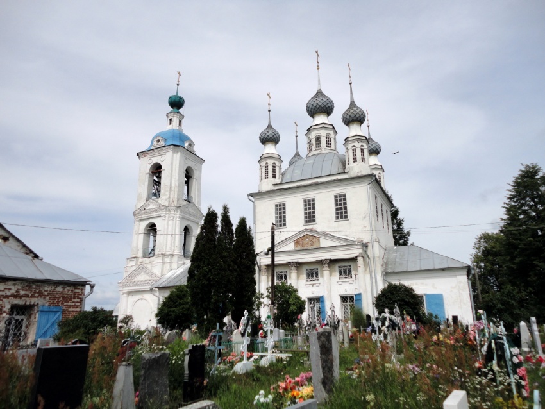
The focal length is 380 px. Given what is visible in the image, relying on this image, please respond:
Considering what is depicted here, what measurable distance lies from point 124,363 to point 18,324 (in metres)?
7.81

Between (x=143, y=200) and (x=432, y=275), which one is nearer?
(x=432, y=275)

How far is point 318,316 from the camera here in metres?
20.5

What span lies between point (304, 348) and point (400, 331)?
3317mm

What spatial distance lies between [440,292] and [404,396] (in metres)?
17.6

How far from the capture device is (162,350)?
819 cm

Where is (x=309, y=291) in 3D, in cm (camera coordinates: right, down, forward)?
(217, 511, 2225)

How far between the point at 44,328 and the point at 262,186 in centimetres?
1724

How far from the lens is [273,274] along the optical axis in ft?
58.5

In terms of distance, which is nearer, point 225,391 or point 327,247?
point 225,391

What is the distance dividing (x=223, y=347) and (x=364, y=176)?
1504 cm

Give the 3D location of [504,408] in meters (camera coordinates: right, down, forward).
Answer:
(2.68, 2.35, 4.37)

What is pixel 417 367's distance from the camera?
6.31 m

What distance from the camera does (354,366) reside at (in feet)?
24.9

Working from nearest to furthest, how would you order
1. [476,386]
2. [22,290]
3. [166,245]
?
[476,386], [22,290], [166,245]

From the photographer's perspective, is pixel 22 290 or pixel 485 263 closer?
pixel 22 290

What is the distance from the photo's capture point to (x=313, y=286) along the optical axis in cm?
2228

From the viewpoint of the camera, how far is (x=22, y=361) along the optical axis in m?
5.50

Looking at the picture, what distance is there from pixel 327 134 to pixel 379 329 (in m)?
18.4

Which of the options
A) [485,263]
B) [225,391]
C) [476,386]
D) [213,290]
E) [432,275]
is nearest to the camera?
[476,386]

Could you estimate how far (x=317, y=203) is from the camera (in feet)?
79.4

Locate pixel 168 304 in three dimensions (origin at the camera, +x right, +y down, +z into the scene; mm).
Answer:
(-6295, 6024, 22859)

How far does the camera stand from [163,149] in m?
34.4
